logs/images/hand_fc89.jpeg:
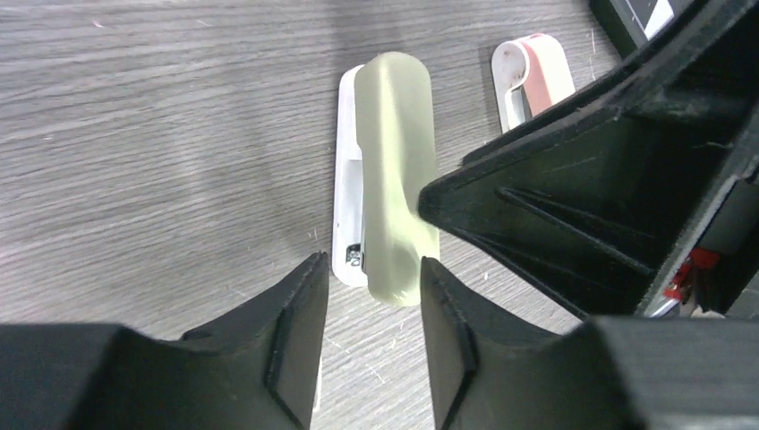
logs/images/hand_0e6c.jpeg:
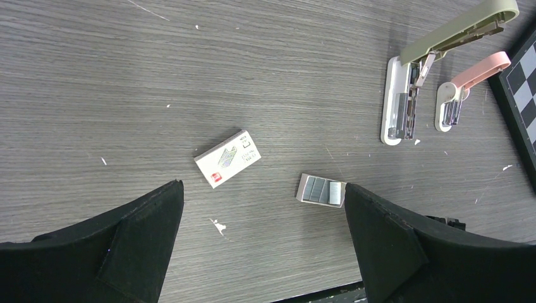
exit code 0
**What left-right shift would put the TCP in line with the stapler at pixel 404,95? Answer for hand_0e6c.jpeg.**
Right 6.2 inches

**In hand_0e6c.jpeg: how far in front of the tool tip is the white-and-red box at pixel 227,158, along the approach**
2.9 inches

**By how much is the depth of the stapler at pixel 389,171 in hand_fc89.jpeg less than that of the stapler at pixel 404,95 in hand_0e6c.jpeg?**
6.2 inches

